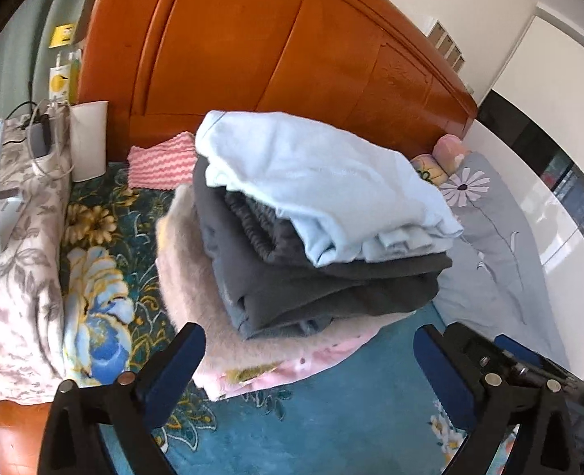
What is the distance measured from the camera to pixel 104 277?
0.29 meters

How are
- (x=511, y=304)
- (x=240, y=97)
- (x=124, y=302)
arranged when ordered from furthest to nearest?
1. (x=511, y=304)
2. (x=240, y=97)
3. (x=124, y=302)

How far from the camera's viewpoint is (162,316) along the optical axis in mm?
308

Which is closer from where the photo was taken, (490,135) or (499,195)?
(499,195)

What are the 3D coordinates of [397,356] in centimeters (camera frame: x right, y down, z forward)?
(21.1, 24.0, 43.5)

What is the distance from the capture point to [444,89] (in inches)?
31.62

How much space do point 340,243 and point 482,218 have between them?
0.95 m

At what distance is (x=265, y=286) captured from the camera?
0.16 meters

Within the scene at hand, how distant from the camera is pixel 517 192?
1.13 m

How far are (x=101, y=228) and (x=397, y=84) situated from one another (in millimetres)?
909

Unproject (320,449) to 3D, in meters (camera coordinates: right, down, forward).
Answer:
(0.036, 0.303, 0.265)

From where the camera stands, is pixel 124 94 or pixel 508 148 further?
pixel 508 148

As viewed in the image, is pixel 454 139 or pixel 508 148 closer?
pixel 454 139

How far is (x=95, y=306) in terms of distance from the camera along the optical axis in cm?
26.2

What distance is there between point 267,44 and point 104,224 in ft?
1.62

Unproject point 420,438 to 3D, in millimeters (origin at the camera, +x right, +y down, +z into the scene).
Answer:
(234, 373, 311)

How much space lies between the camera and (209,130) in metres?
0.18

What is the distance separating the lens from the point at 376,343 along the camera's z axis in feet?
1.45

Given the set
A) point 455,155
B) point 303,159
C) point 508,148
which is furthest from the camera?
point 508,148

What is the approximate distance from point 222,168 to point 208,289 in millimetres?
113

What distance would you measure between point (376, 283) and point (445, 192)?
900 millimetres

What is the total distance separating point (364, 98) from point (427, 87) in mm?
340

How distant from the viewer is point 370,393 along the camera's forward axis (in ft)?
1.18
